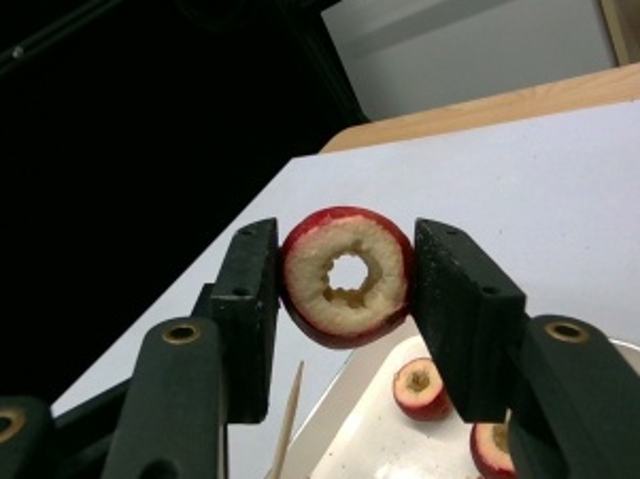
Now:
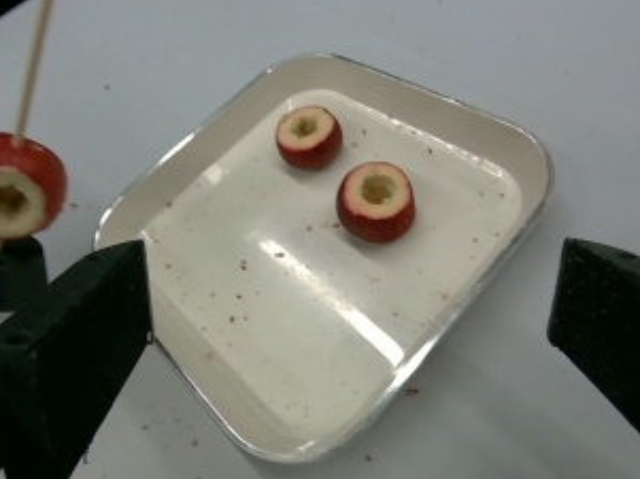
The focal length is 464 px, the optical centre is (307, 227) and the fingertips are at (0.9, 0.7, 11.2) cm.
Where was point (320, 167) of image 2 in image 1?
[442, 418]
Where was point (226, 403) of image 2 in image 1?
out of view
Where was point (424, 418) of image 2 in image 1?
out of view
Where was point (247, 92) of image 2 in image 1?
[359, 351]
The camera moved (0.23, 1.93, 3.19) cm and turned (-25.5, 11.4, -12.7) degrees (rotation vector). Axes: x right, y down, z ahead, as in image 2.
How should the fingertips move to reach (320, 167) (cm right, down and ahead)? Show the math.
Same point in image 1: (442, 418)
Lens distortion: small
With the camera's turn undone = (442, 418) rotated by (25.5, -11.4, 12.7) degrees = (320, 213)
Disparity in y = 213 - 167 = 46 px
Pixels from centre = 213 - 227 = -14 px
Depth = (focal length * move down - pixels from centre * move ahead) / disparity = (464 * 1.93 - (-14) * 3.19) / 46 = (895.52 - (-44.66)) / 46 = 940.18 / 46 = 20.4 cm
Right of the camera = (x - centre x) * depth / focal length = (320 - 307) * 20.4 / 464 = 0.6 cm
Down from the camera = (y - centre y) * depth / focal length = (167 - 227) * 20.4 / 464 = -2.6 cm
From the fingertips = (right, down, depth) - fingertips = (0.6, -2.6, 20.4) - (0.9, 0.7, 11.2) = (-0.3, -3.3, 9.2) cm
Between the fingers? no
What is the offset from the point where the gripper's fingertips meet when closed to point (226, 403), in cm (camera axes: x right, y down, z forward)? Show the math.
Same point in image 1: out of view, so can't triangulate
Depth: about 15.6 cm
Right of the camera = (x - centre x) * depth / focal length = (226 - 307) * 15.6 / 464 = -2.7 cm
Down from the camera = (y - centre y) * depth / focal length = (403 - 227) * 15.6 / 464 = 5.9 cm
From the fingertips = (right, down, depth) - fingertips = (-2.7, 5.9, 15.6) - (0.9, 0.7, 11.2) = (-3.6, 5.2, 4.4) cm
Between the fingers? no
